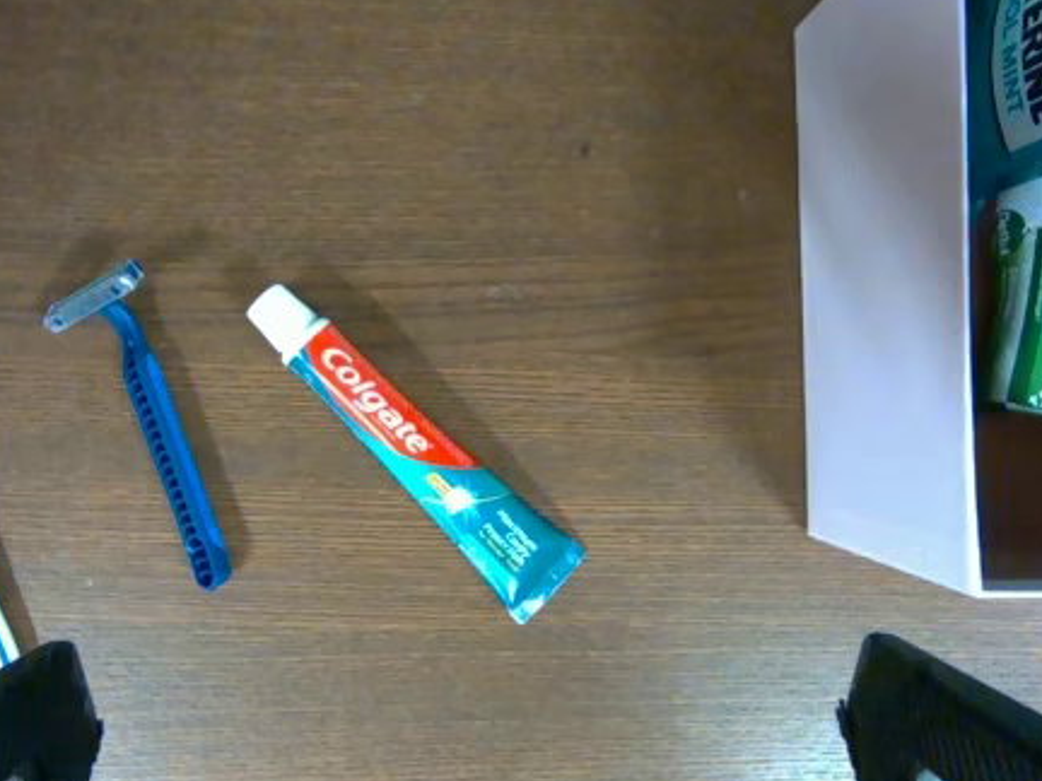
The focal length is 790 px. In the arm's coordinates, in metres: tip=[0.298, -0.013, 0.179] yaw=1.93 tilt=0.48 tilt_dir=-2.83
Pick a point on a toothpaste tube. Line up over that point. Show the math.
Toothpaste tube: at (519, 550)
Spot straight below the gripper: (460, 517)
Offset right in the image ≈ 0.021 m
Offset up in the image ≈ -0.012 m
Image right, in the arm's axes = (cos(yaw), sin(yaw)) = (cos(1.93), sin(1.93)) = (-0.352, 0.936)
Image up, in the arm's axes = (-sin(yaw), cos(yaw)) = (-0.936, -0.352)
Move = offset right × image right + offset up × image up = 0.021 × (-0.352, 0.936) + (-0.012) × (-0.936, -0.352) = (0.004, 0.024) m
New position = tip + move = (0.298, -0.013) + (0.004, 0.024) = (0.302, 0.011) m
Length of the move = √(0.004² + 0.024²) = 0.024 m
Lined up before moving (within 0.02 m)? 0.024 ≥ 0.02, so no
